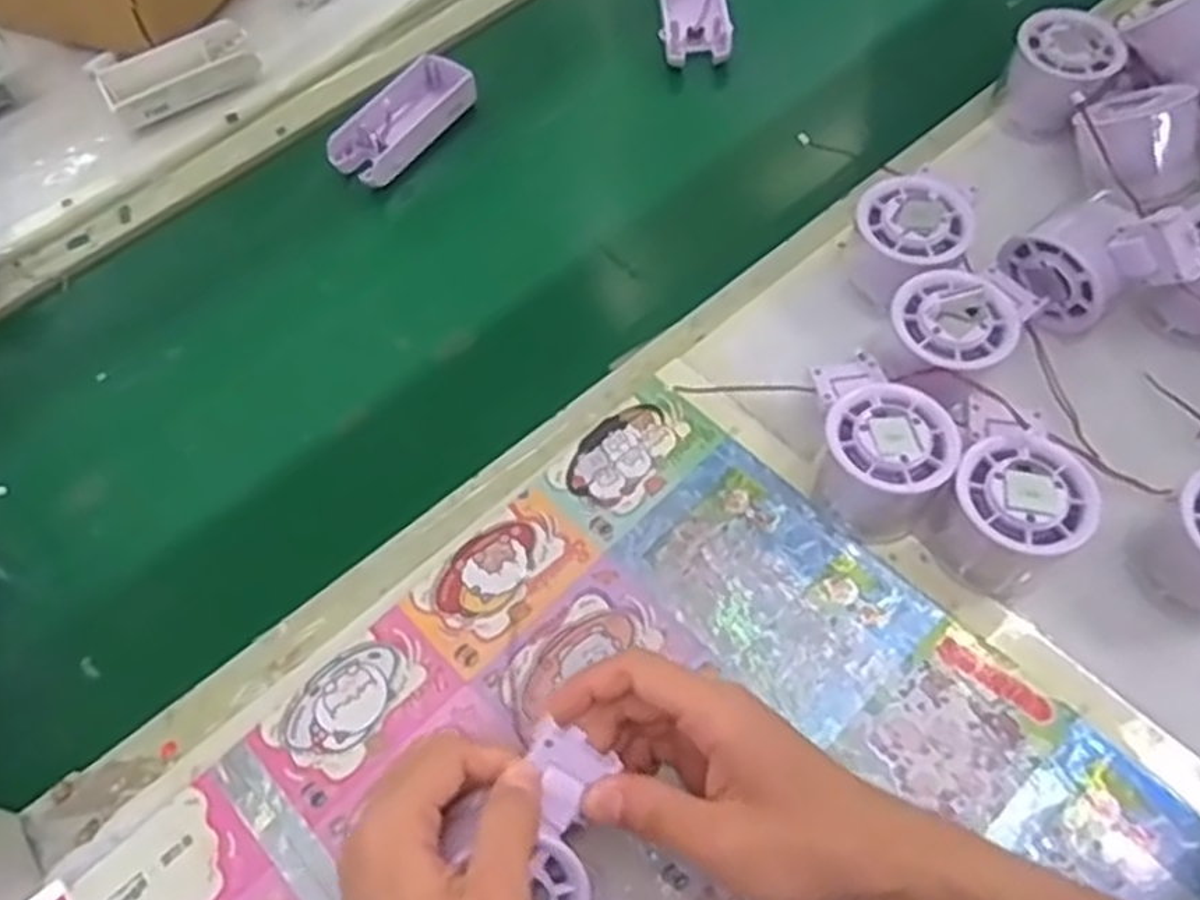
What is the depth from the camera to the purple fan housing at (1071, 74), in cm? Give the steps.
Edge pixels: (1054, 7), (1054, 134)
Real span across the line of sight ~ 7.6 cm
Apparent span = 134 - 7 = 127 px
Focal length ~ 970 px
Distance = focal length * real span / apparent span = 970 * 7.6 / 127 = 58.0 cm
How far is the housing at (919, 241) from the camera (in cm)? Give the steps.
Edge pixels: (886, 177), (886, 308)
Real span across the line of sight ~ 7.2 cm
Apparent span = 308 - 177 = 131 px
Distance = focal length * real span / apparent span = 970 * 7.2 / 131 = 53.3 cm
